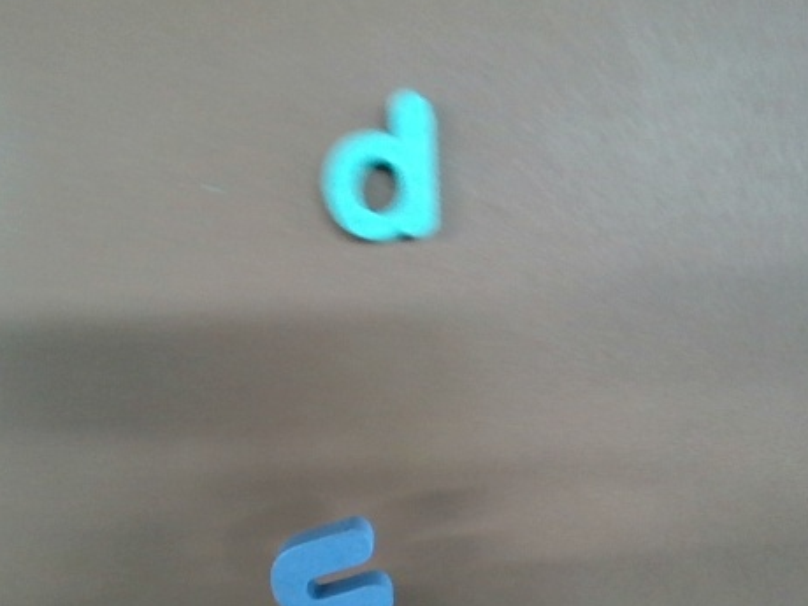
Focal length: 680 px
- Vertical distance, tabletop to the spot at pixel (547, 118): 0.0 cm
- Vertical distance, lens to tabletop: 17.2 cm
